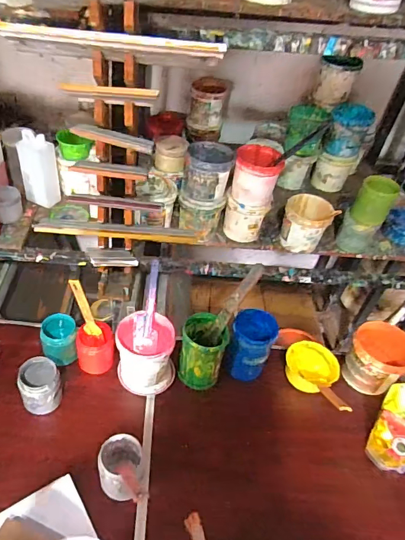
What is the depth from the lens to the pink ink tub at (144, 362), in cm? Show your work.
Edge pixels: (144, 311), (144, 396)
True size parallel to the image plane ~ 19.2 cm
Size in pixels = 396 - 311 = 85 px
Focal length ~ 420 px
Distance from the camera = focal length * true size / size in pixels = 420 * 19.2 / 85 = 94.9 cm
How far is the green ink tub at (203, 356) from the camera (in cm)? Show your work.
Edge pixels: (211, 313), (191, 389)
True size parallel to the image plane ~ 17.4 cm
Size in pixels = sqrt((211 - 191)**2 + (389 - 313)**2) = 79 px
Distance from the camera = focal length * true size / size in pixels = 420 * 17.4 / 79 = 92.5 cm
